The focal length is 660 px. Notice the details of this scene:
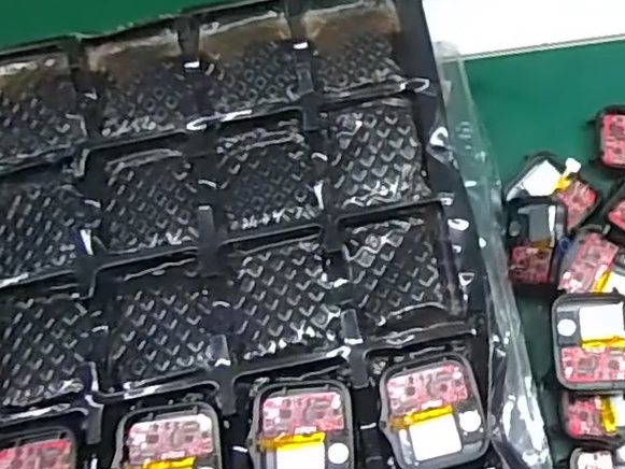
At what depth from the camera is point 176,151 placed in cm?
30.6

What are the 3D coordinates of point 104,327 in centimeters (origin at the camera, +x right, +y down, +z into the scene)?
(-7.9, 3.8, 28.1)

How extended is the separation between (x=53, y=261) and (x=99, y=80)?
87mm

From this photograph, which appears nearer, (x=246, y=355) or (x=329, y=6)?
(x=246, y=355)

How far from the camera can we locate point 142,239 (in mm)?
292

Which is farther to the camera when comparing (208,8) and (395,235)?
(208,8)

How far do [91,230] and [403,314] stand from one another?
133 mm

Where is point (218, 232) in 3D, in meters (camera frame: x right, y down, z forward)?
(-0.035, 0.001, 0.284)

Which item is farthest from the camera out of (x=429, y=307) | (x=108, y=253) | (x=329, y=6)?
(x=329, y=6)

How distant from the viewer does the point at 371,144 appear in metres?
0.287

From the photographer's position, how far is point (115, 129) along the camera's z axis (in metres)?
0.315

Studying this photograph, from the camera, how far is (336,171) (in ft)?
0.948

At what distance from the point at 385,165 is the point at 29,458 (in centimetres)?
17.6

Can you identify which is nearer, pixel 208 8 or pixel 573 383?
pixel 573 383

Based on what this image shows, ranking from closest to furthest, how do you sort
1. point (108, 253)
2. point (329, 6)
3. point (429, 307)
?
point (429, 307) < point (108, 253) < point (329, 6)

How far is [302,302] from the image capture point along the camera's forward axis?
0.268m

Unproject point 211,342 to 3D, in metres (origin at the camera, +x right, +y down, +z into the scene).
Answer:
(-0.037, 0.043, 0.268)

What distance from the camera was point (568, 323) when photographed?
0.873 ft

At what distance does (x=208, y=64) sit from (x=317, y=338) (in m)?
0.137

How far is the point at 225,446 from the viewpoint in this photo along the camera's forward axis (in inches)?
9.69

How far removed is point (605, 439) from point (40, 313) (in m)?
0.233

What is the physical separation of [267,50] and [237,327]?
129 mm

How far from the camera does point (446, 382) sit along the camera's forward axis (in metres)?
0.246
